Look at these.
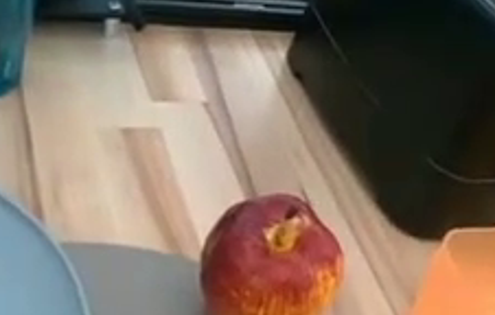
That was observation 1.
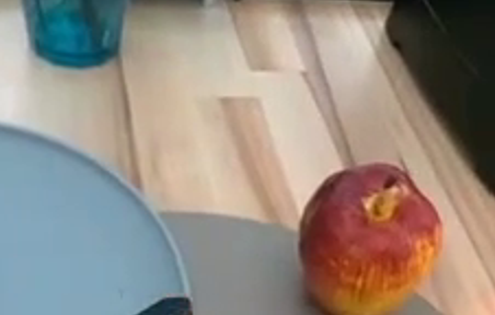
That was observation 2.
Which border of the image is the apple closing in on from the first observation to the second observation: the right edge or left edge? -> right edge
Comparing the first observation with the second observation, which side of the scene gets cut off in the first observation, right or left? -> left
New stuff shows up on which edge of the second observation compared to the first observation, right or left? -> left
